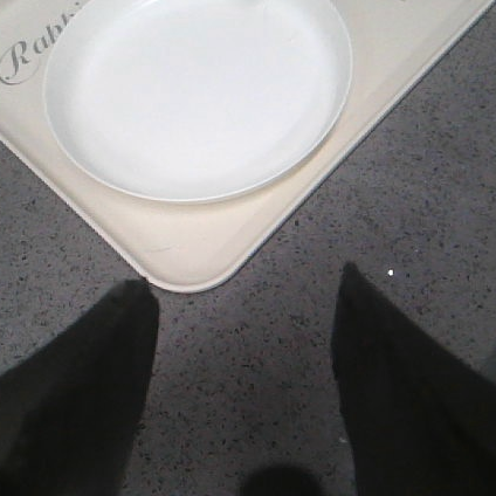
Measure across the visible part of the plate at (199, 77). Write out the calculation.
True size ≈ 18.3 cm
Opposite edges: (45, 78), (350, 78)
Size in pixels = 350 - 45 = 305 px
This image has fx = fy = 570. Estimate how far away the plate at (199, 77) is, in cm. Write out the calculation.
Distance from the camera = focal length * true size / size in pixels = 570 * 18.3 / 305 = 34.2 cm
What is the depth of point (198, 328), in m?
0.286
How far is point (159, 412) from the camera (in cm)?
26.9
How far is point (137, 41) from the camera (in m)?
0.378
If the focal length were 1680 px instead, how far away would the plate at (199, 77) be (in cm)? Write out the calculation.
Distance from the camera = focal length * true size / size in pixels = 1680 * 18.3 / 305 = 100.8 cm
